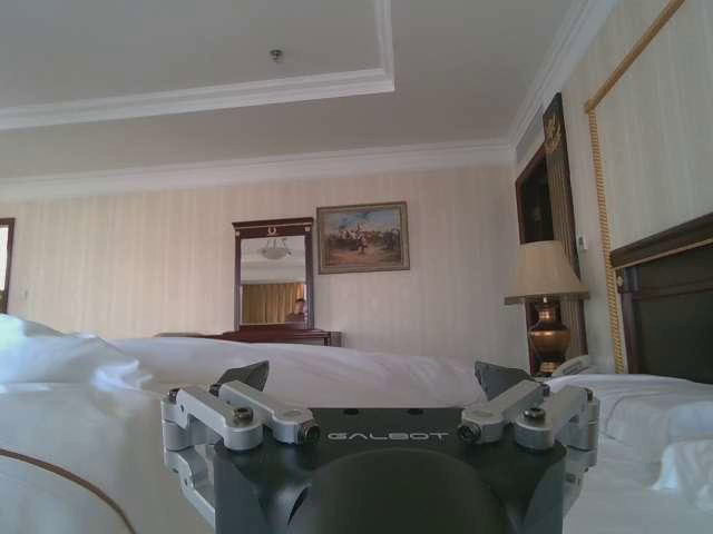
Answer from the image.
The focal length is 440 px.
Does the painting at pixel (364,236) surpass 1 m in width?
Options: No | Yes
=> No
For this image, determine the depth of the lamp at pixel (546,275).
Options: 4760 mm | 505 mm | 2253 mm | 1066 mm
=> 2253 mm
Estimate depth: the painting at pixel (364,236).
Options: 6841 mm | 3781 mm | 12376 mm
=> 3781 mm
